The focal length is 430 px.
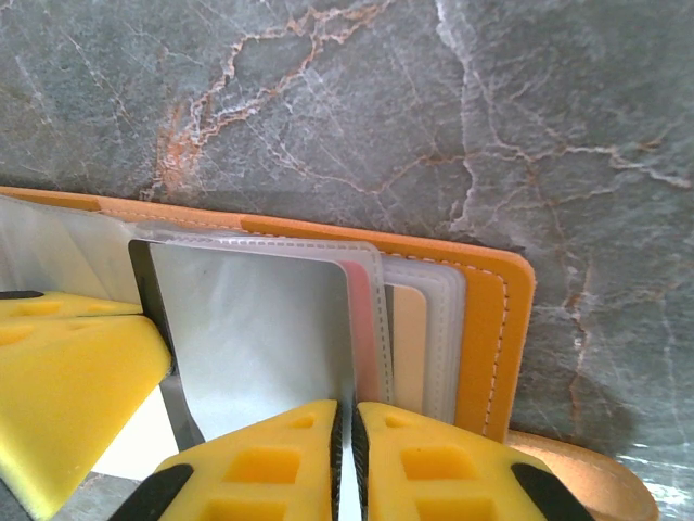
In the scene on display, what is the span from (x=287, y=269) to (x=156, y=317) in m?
0.043

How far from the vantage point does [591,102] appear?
60 mm

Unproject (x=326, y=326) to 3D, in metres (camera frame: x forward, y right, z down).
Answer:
(0.082, -0.005, 0.013)

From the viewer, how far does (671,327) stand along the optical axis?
2.68 inches

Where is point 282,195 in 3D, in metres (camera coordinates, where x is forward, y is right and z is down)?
(0.086, -0.014, -0.012)

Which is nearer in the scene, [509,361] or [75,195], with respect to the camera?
[509,361]

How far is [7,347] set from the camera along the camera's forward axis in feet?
0.261

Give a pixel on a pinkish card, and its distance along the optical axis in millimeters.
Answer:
(365, 327), 79 millimeters

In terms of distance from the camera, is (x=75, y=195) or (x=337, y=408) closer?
(x=337, y=408)

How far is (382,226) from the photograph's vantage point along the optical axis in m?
0.080

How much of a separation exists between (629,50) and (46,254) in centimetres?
13.3

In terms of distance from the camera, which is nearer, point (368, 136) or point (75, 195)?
point (368, 136)

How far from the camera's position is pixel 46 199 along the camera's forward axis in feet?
0.368

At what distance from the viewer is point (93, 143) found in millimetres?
100

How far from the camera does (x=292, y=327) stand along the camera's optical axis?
8.5cm

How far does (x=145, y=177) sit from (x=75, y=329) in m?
0.037

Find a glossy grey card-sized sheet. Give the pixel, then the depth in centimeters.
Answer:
(261, 327), 8.8 centimeters

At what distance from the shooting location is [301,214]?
0.086 metres

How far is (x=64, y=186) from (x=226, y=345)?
63mm
